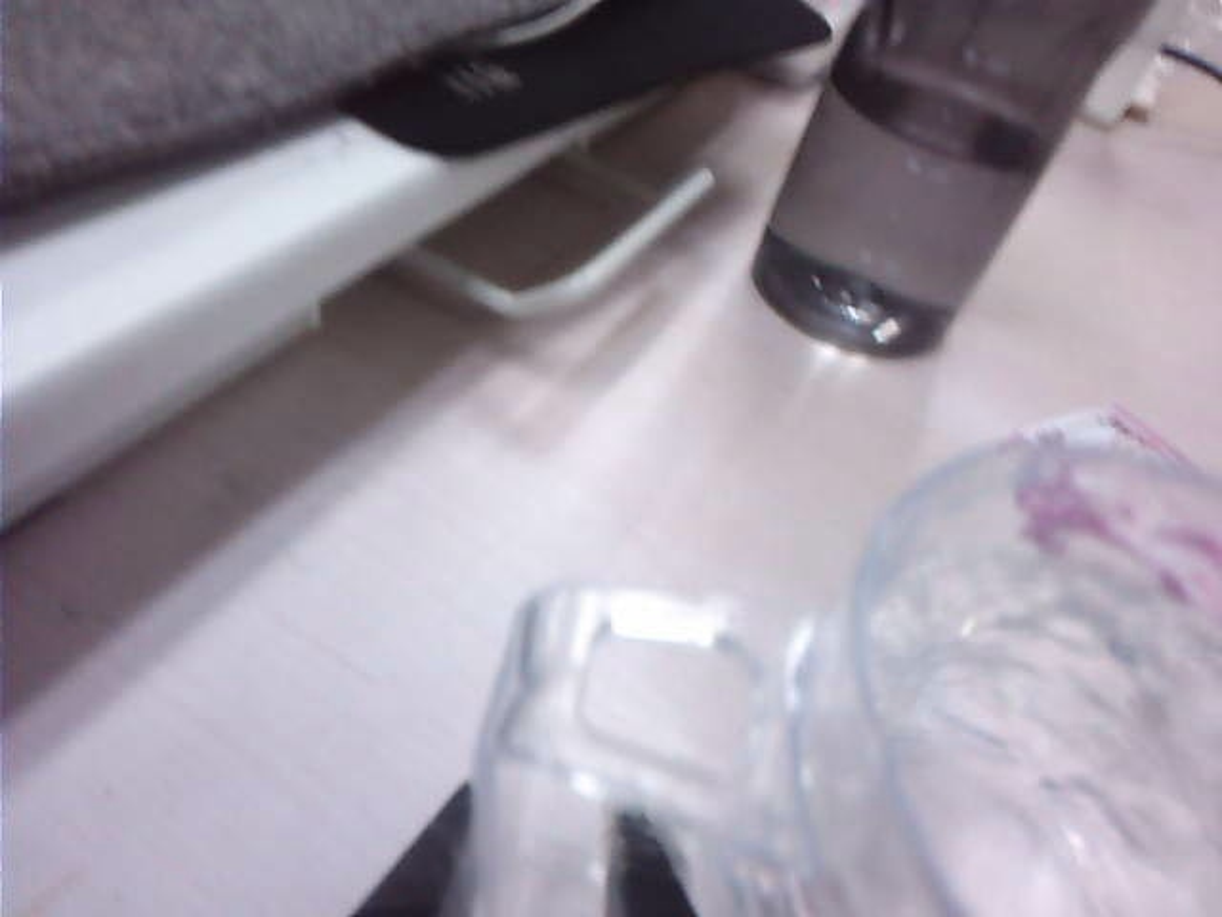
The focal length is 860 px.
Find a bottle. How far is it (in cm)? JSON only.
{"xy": [917, 172], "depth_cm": 24.4}
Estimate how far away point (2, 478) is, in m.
0.121
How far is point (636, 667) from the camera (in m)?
0.180
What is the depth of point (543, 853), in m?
0.148
